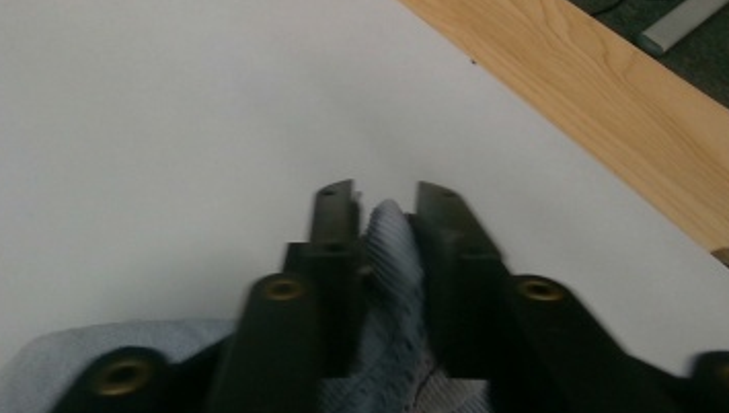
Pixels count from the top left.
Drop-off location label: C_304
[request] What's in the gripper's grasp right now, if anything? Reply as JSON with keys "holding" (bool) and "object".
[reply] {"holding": true, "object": "blue-grey ribbed fabric"}
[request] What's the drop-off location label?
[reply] The drop-off location label is C_304.
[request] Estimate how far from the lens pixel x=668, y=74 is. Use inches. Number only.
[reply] 9.7
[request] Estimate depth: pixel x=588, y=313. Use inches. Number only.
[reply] 2.7
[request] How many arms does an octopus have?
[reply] An octopus has eight arms.
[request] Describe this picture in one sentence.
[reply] A black two-fingered gripper pinches a piece of blue-grey ribbed fabric over a white surface with a light wooden edge at the upper right.
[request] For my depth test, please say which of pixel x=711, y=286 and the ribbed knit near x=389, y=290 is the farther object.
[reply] pixel x=711, y=286
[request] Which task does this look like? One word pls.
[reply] Folding
